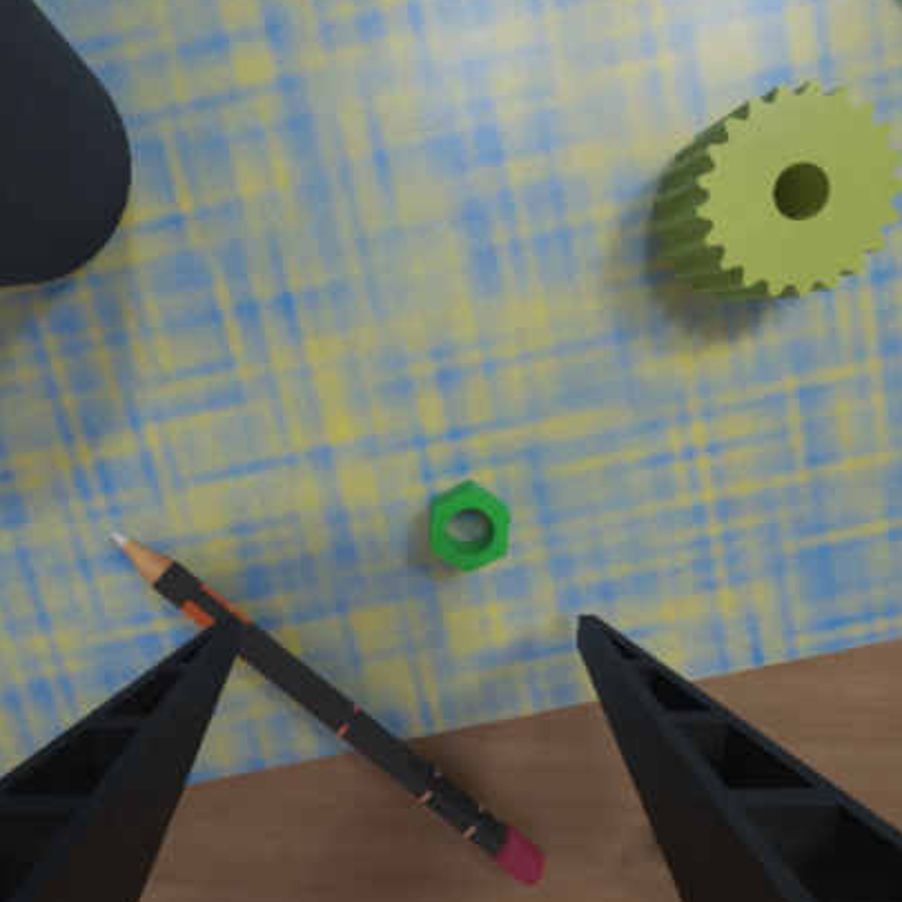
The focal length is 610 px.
Question: Tell me how much farther the gripper must advance to line up with the pencil. Use centimeters.
Answer: Approximately 0.6cm.

Question: The nut: how far in front of the fingers, along the direction the hand points, in centimeters?
Answer: 1.0cm more.

Question: The gripper must shift which way to line up with the nut, left or right?
Answer: Right, that's it.

Question: distance from fingertips to the gear, in centimeters?
Answer: Around 11.3cm, I'd say.

